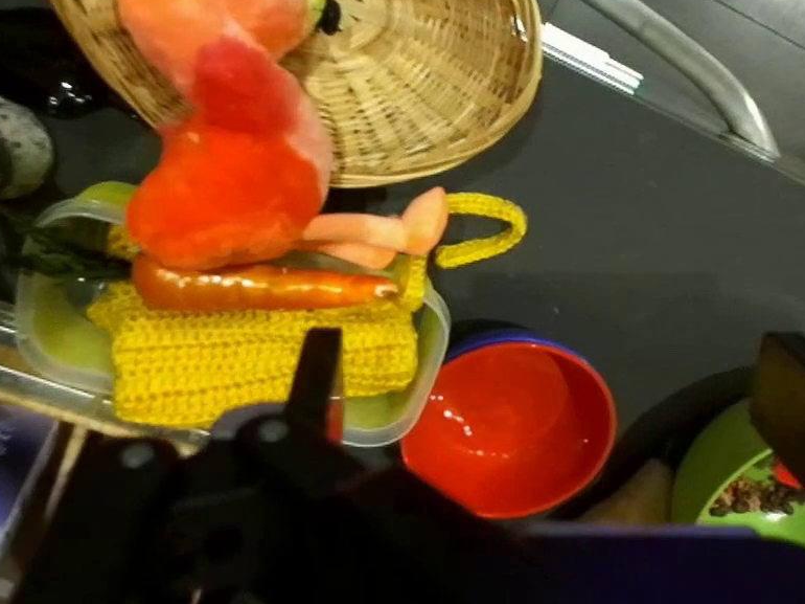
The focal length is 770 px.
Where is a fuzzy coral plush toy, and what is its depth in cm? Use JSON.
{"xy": [216, 10], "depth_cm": 34.8}
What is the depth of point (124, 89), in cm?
38.2
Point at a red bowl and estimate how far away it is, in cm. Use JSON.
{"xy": [509, 440], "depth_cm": 55.1}
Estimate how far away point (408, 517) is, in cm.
8.9
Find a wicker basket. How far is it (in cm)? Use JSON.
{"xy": [421, 82], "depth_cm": 42.1}
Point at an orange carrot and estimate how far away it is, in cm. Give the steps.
Position in the image: (249, 288)
Opposite edges: (133, 280), (366, 301)
Size in the image = sqrt((366 - 133)^2 + (301 - 280)^2) = 234 px
Physical size: about 12.0 cm
Depth = focal length * physical size / size in the image = 770 * 12.0 / 234 = 39.5 cm
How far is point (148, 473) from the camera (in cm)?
10.4
